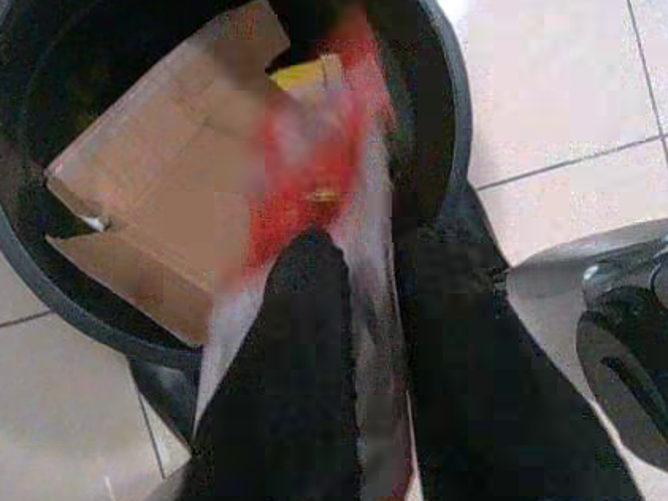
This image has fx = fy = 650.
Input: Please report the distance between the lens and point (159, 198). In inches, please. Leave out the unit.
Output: 15
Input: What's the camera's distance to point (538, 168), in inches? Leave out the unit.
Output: 25
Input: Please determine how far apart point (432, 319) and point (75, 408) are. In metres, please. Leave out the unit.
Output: 0.54
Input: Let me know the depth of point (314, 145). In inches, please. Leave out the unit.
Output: 6
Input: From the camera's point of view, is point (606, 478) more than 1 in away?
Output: Yes
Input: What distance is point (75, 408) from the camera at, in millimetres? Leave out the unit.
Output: 548
